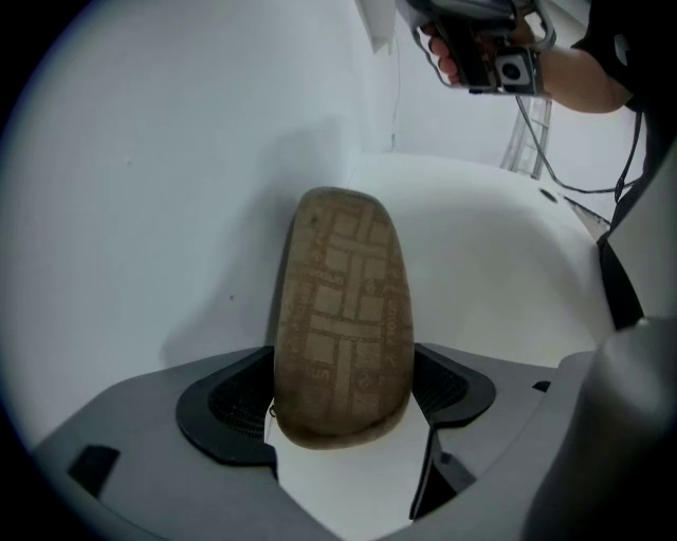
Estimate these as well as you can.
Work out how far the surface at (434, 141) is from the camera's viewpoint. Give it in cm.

151.3 cm from the camera.

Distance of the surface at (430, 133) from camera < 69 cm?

no

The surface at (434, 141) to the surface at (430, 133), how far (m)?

Looks like 0.109 m.

